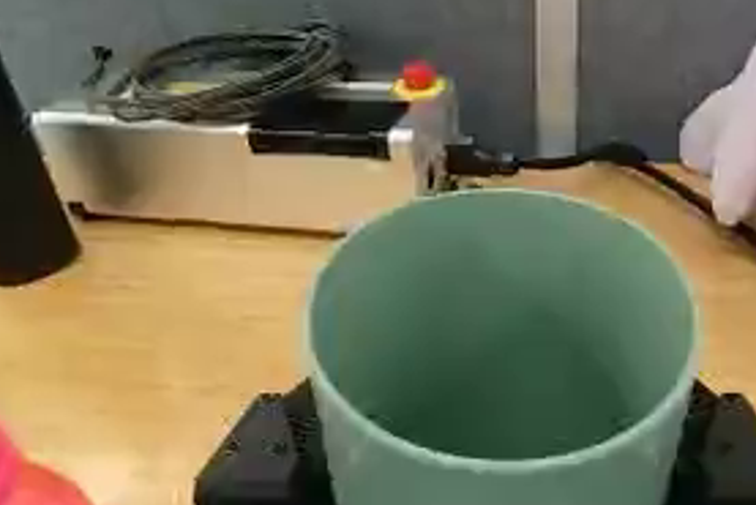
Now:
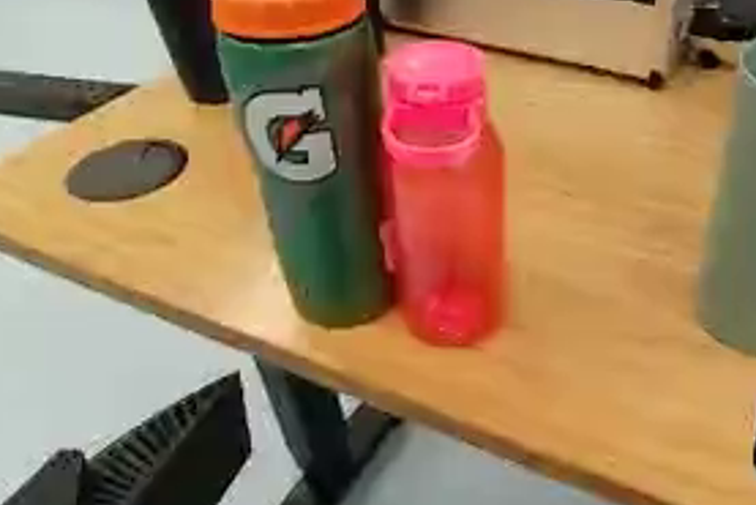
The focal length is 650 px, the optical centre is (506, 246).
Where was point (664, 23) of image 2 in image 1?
[407, 176]
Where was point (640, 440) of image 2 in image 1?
out of view
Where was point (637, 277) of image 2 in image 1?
out of view
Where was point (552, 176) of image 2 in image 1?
hidden
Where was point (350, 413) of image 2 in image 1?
out of view
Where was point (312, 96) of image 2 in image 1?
out of view
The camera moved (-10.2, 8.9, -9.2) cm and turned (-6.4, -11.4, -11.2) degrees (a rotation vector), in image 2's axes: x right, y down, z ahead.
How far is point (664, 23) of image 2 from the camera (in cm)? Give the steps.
In image 1: (407, 176)
Lens distortion: small
Corrected for the turn = (407, 176) rotated by (6.4, 11.4, 11.2) degrees = (559, 97)
Shift in x = 559 − 664 = -105 px
Pixels from centre = 559 − 506 = 53 px
Depth = (focal length × move right − pixels from centre × move ahead) ÷ shift = (650 × (-10.2) − 53 × (-9.2)) ÷ (-105) = (-6630 − (-487.6)) ÷ (-105) = -6142.4 ÷ (-105) = 58.5 cm
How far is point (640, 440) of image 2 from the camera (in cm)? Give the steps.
In image 1: out of view, so can't triangulate
Depth by eye ≈ 33.0 cm
